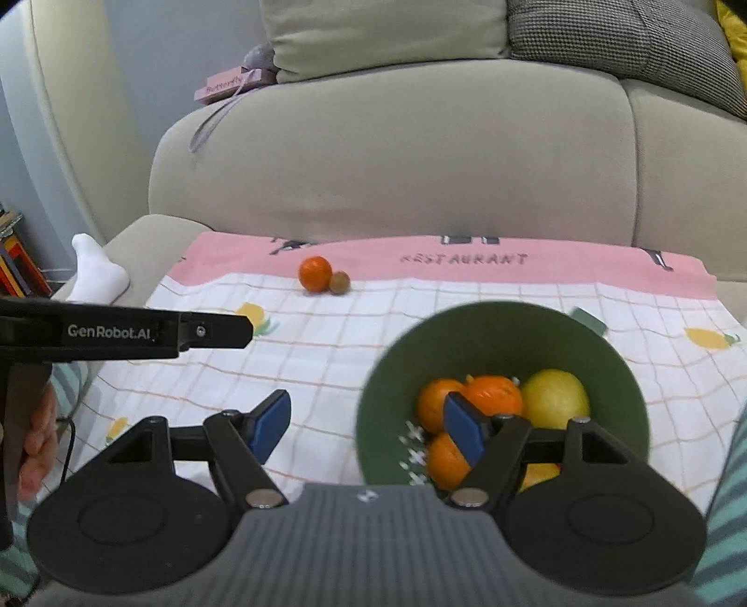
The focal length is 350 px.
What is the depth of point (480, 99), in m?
0.425
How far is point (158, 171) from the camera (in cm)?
64.9
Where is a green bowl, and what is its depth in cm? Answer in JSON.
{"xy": [486, 338], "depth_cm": 27.6}
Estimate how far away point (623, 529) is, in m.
0.039
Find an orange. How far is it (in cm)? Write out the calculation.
Location: (429, 407)
Edges: (424, 428), (447, 378)
Size in pixels = √((447 − 424)² + (428 − 378)²) = 55 px
True size ≈ 4.2 cm
Distance = focal length × true size / size in pixels = 350 × 4.2 / 55 = 26.7 cm
